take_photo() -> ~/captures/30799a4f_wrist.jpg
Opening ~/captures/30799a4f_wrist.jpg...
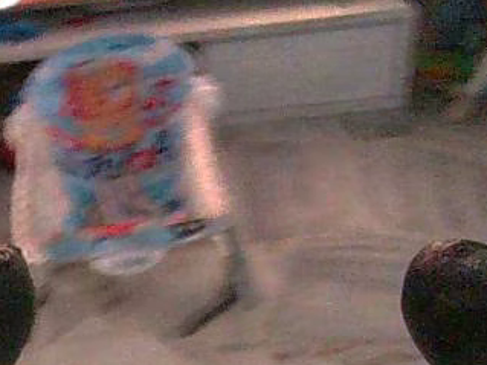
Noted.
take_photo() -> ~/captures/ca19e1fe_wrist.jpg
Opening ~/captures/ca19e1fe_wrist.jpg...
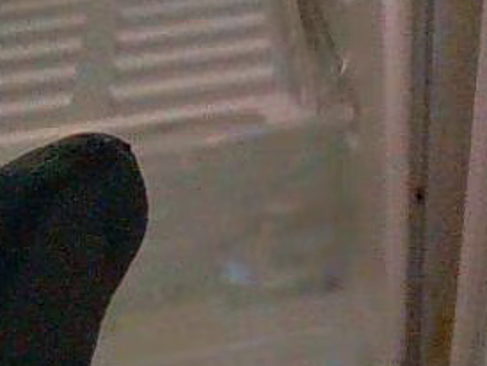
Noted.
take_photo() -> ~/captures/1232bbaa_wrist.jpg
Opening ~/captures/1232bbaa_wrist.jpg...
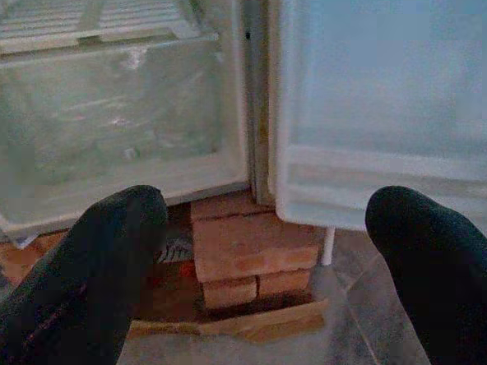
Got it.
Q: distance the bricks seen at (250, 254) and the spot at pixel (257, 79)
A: 0.9ft
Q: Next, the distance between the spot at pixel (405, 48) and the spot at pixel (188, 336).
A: 1.9ft
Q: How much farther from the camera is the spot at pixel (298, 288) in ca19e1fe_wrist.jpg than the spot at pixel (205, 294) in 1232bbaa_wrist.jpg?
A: 0.3ft
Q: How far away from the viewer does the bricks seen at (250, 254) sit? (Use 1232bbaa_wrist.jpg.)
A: 1.8ft
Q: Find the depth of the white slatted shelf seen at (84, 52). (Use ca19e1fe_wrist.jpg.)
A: 1.8ft
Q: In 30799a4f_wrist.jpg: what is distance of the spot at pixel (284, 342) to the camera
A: 3.6ft
